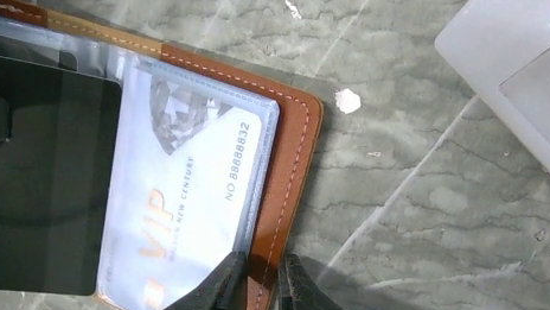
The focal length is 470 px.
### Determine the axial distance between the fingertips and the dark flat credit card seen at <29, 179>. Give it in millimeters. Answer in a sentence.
Looking down the gripper's axis, the fingertips are behind the dark flat credit card seen at <29, 179> by 24 millimeters.

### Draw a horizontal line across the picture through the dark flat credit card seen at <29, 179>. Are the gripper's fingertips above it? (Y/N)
N.

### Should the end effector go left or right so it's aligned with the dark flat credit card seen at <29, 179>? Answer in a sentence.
With respect to the fingers, the dark flat credit card seen at <29, 179> is located on the left.

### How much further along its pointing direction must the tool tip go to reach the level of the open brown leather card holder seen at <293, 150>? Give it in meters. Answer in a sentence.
Measured along the approach axis, the fingertips are short of the open brown leather card holder seen at <293, 150> by 0.017 meters.

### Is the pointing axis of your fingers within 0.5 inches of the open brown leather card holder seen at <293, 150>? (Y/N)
N

